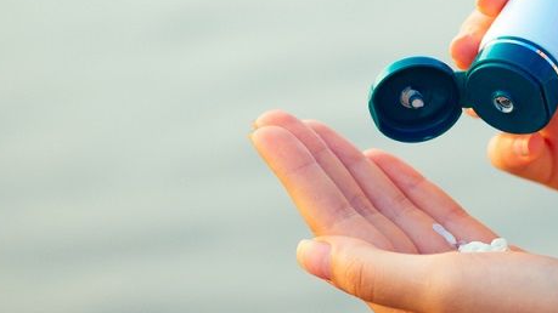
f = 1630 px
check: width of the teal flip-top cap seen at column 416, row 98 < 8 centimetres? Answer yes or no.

Yes.

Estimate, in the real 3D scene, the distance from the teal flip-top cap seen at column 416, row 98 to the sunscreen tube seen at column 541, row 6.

5.6 centimetres.

